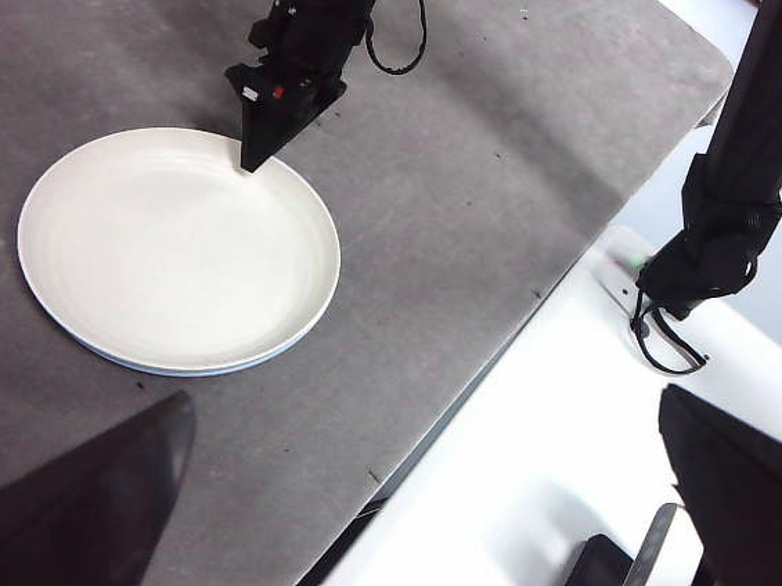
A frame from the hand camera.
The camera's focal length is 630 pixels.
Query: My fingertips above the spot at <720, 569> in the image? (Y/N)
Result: Y
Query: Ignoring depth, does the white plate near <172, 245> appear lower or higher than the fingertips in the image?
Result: higher
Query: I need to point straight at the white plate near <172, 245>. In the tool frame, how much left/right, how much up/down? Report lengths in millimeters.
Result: left 188, down 83
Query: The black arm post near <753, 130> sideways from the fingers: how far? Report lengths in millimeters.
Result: right 242
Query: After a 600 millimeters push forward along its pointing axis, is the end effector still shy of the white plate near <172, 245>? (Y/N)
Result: N
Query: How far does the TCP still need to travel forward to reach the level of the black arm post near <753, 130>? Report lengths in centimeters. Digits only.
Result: 37.3
